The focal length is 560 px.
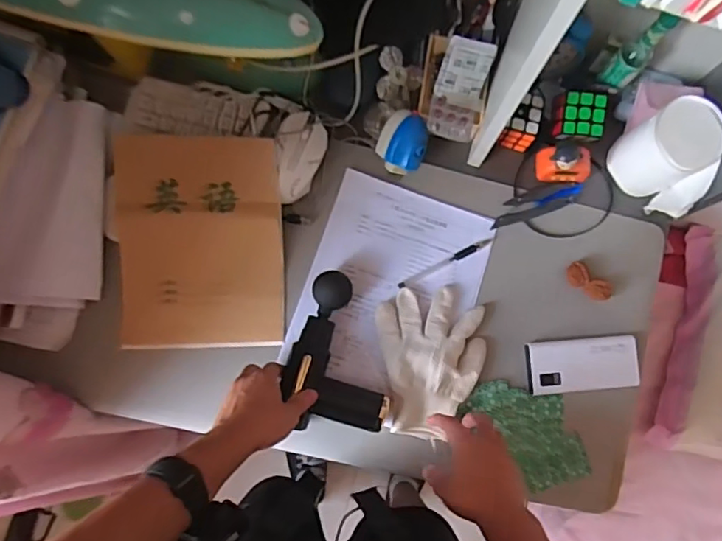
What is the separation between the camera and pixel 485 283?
2.290 ft

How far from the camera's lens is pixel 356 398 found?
2.105ft

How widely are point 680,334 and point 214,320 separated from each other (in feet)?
2.286

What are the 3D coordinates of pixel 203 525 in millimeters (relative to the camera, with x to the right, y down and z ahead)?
(-130, 216, 481)

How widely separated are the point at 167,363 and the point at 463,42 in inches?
20.00

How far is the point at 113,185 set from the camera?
682mm

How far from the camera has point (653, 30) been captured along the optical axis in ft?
1.940

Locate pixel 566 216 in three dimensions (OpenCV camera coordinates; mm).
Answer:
(268, -70, 698)

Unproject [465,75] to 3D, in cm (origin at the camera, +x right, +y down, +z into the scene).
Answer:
(12.6, -22.7, 65.3)

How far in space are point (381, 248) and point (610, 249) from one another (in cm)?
29.7

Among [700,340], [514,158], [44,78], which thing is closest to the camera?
[44,78]

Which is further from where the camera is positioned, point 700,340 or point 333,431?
point 700,340

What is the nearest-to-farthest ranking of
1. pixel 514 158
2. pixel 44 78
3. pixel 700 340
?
1. pixel 44 78
2. pixel 514 158
3. pixel 700 340

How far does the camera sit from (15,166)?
621mm

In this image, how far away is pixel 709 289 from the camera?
816 mm

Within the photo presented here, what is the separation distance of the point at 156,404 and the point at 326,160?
360mm

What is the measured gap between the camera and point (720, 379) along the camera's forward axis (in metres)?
0.790

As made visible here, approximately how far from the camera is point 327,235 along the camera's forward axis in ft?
2.310

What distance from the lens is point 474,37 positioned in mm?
622

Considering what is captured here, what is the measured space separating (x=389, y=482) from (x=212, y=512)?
0.771 metres

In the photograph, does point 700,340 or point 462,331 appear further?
point 700,340

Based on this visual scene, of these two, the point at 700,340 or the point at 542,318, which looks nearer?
the point at 542,318

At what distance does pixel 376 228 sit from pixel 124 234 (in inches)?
11.38
